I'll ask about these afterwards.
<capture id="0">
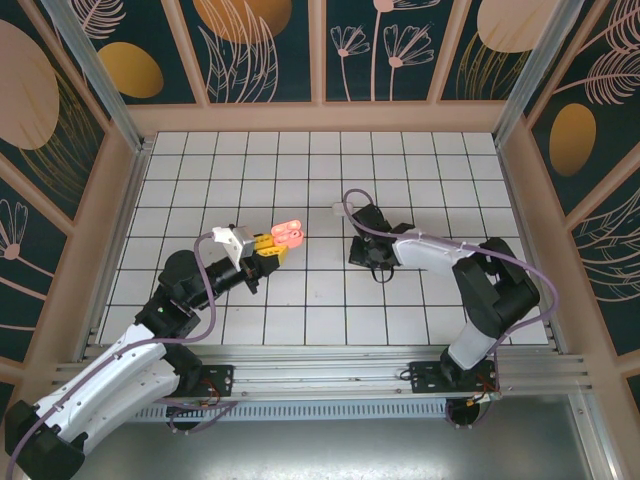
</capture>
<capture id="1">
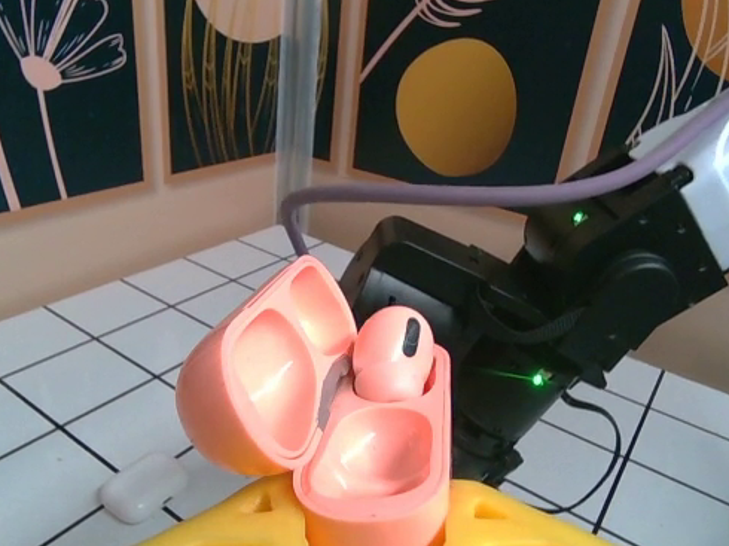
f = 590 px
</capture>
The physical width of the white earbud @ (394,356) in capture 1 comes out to 1.5 cm.
